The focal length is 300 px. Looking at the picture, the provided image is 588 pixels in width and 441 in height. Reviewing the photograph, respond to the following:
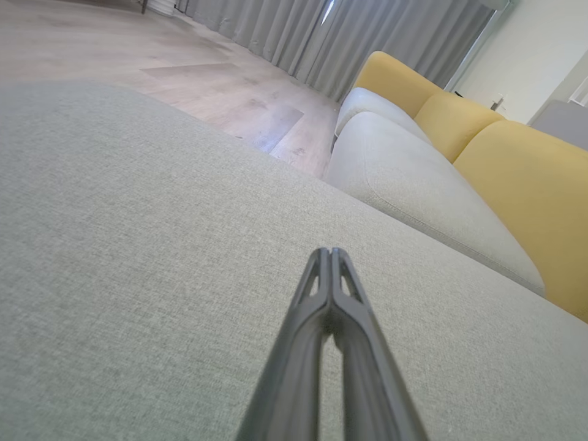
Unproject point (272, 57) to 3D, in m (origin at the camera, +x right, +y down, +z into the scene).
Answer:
(-0.229, -1.779, 3.366)

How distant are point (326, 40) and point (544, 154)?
284.0 cm

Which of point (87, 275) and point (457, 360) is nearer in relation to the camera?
point (87, 275)

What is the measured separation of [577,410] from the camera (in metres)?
0.236

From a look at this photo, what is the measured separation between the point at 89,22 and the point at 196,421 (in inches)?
87.59

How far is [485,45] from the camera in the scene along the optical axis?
2659 mm

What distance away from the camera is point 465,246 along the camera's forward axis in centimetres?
62.2

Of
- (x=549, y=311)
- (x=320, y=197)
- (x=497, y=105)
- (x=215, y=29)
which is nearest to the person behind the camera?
(x=320, y=197)

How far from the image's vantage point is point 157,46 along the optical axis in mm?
1919

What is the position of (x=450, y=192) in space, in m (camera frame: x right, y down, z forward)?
(0.434, -0.080, 0.793)

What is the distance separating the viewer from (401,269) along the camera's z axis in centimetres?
29.9

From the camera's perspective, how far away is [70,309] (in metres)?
0.153

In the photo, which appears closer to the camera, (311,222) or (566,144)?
(311,222)

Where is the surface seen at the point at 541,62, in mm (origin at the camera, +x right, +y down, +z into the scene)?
(1532, -991, 1698)

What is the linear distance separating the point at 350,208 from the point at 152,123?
0.248m

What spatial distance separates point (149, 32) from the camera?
207.3 centimetres

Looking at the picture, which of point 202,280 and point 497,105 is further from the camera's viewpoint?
point 497,105

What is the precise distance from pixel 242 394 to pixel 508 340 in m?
0.279

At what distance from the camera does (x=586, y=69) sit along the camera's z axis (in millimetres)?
1389

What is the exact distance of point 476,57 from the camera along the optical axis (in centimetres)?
270.0

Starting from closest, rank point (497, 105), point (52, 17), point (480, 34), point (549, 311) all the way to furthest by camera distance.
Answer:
point (549, 311), point (52, 17), point (497, 105), point (480, 34)

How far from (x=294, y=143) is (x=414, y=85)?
148.5 cm

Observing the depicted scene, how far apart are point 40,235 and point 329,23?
3629 mm
